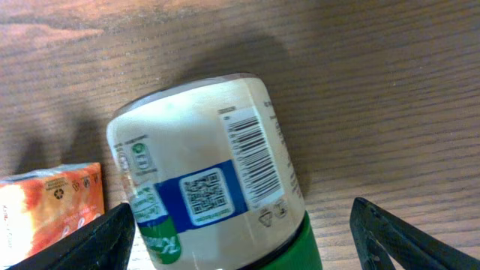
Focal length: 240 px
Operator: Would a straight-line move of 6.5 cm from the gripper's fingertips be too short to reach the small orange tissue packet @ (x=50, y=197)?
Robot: Yes.
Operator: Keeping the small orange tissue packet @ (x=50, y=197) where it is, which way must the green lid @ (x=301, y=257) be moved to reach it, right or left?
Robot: Left.
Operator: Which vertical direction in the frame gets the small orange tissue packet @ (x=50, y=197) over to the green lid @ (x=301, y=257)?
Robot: Down.
